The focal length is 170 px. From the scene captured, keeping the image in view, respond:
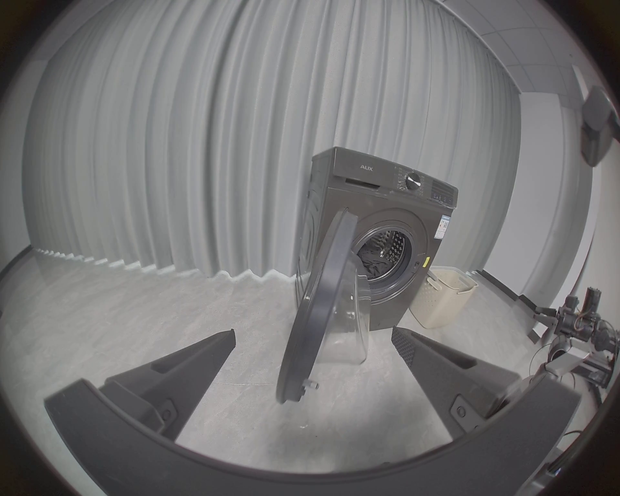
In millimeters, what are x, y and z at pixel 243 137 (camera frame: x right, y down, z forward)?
(-369, -622, 803)

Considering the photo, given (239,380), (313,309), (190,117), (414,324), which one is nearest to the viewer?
(313,309)

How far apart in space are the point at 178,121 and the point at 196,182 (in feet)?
1.282

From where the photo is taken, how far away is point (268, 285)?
1.127 m

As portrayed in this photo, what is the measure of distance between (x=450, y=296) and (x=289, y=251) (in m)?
1.057

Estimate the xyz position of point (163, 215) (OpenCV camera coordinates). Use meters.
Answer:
(-0.954, -0.212, 0.870)

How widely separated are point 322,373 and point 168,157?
1378mm

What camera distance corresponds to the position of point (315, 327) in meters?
0.195

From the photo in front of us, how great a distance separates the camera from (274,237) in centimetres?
111.2

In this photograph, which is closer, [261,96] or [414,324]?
[261,96]

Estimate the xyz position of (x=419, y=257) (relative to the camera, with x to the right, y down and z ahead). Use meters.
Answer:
(0.497, 0.045, 0.671)

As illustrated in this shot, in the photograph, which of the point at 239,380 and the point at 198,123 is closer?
the point at 239,380

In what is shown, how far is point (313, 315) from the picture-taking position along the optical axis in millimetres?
194

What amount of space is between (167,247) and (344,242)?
128.7cm

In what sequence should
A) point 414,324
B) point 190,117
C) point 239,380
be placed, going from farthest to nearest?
point 414,324
point 190,117
point 239,380

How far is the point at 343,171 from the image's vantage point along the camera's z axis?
45.9 cm

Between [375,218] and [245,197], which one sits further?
[245,197]

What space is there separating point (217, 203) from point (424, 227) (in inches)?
43.17

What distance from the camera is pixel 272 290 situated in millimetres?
1088

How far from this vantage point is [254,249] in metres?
1.110

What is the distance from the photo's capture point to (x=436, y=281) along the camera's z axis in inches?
33.24

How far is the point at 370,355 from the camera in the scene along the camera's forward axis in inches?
28.50

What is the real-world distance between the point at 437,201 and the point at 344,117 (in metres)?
0.688
